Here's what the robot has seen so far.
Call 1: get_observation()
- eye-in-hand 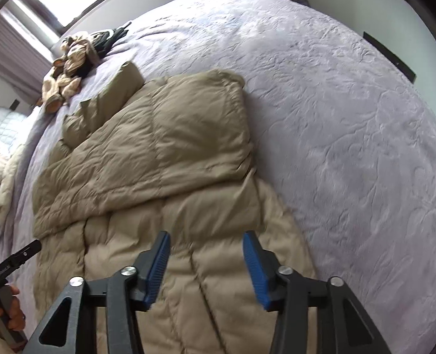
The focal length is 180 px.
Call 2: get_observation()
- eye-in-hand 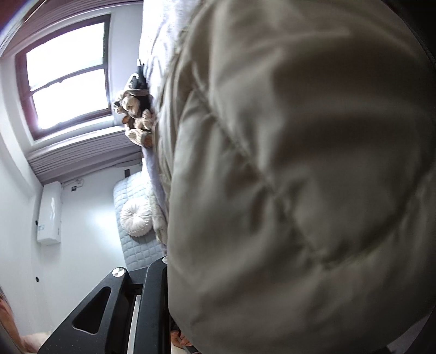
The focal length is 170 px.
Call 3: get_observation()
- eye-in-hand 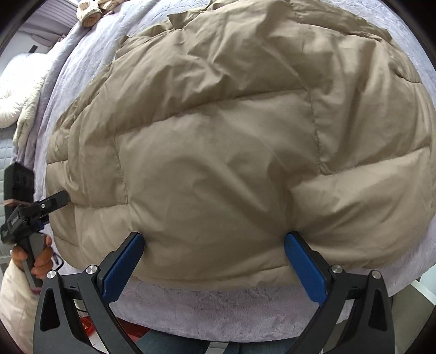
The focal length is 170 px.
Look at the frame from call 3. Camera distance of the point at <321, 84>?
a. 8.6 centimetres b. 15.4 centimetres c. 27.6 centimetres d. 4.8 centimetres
a
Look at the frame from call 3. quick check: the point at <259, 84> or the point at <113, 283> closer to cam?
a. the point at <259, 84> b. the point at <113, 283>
b
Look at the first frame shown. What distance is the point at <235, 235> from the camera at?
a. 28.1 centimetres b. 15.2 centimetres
b
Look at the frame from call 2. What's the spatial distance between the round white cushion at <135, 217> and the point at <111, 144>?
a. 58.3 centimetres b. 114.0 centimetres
b
